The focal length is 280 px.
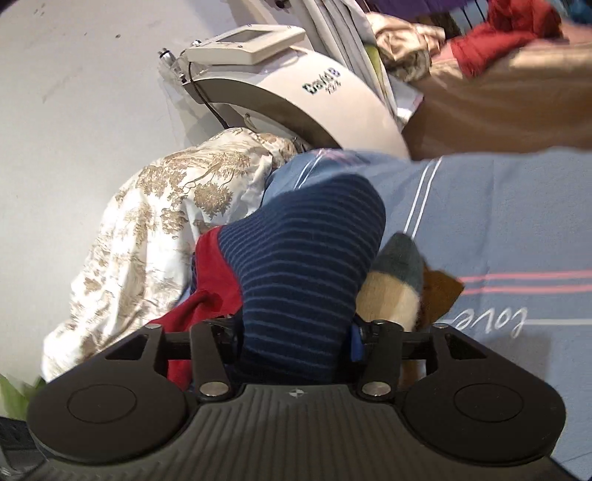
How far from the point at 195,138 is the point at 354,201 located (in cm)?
86.8

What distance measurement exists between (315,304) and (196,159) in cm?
51.0

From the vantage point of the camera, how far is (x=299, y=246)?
0.388 feet

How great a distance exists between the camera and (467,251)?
0.749 ft

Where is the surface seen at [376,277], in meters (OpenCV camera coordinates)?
(0.048, 0.022, 0.166)

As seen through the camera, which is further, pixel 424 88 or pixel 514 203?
pixel 424 88

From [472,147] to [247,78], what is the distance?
2.403 ft

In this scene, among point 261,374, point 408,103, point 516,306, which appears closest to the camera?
point 261,374

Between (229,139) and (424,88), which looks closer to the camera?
(229,139)

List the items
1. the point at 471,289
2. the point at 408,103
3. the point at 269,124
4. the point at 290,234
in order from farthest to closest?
the point at 408,103
the point at 269,124
the point at 471,289
the point at 290,234

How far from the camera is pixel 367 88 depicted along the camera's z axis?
0.746 meters

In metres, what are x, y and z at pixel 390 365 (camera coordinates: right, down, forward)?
(0.025, 0.033, 0.066)

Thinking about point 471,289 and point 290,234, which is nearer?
point 290,234

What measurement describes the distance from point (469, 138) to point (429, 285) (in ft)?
2.596

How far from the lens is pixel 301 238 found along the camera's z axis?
0.120 meters

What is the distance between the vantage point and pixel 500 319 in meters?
0.169

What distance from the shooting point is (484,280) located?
19.9cm

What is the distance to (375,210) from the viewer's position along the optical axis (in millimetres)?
129

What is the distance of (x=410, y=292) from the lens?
0.166 meters

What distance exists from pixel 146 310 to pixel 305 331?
0.484 metres

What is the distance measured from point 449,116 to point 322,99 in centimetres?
45.7

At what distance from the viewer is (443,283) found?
0.217 m

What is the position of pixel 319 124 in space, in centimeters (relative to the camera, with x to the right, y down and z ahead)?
(4.8, -27.5, 60.2)
